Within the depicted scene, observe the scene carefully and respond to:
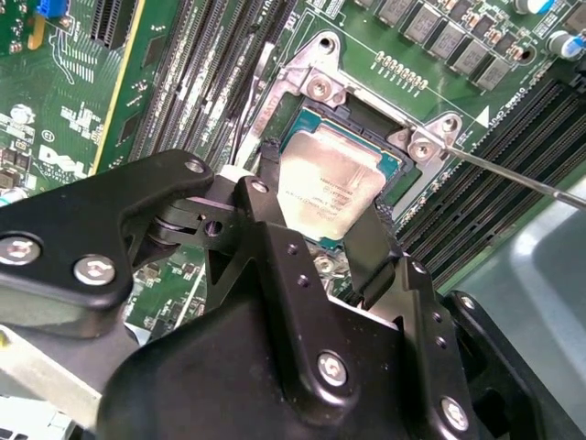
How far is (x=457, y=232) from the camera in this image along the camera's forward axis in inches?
6.50

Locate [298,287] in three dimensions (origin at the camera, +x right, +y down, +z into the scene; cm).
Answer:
(0.1, 1.4, 7.5)

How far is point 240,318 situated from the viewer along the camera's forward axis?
0.070 meters

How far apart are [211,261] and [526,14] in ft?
0.424

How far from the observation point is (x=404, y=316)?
3.69 inches

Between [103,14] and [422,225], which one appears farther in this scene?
[422,225]

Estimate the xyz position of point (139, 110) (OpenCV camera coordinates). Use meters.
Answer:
(-0.055, -0.039, 0.131)

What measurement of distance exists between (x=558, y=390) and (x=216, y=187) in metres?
0.136

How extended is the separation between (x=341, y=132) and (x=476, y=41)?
5.3cm

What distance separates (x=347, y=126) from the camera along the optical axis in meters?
0.139

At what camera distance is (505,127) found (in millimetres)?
138

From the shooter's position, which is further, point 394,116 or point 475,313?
point 394,116

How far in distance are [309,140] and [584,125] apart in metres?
0.103

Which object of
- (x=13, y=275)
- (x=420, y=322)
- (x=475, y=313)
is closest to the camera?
(x=13, y=275)

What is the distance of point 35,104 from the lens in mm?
144

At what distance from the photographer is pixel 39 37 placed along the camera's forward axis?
0.401 ft

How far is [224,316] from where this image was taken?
0.069m

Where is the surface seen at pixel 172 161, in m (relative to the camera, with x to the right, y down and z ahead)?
(-0.033, -0.016, 0.102)

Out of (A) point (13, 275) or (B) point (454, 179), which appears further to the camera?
(B) point (454, 179)

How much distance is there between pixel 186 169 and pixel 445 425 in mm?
85

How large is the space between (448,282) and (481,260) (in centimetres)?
1.9

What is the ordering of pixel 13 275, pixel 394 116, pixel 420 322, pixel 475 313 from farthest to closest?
pixel 394 116 → pixel 475 313 → pixel 420 322 → pixel 13 275

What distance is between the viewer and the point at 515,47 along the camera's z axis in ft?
0.402
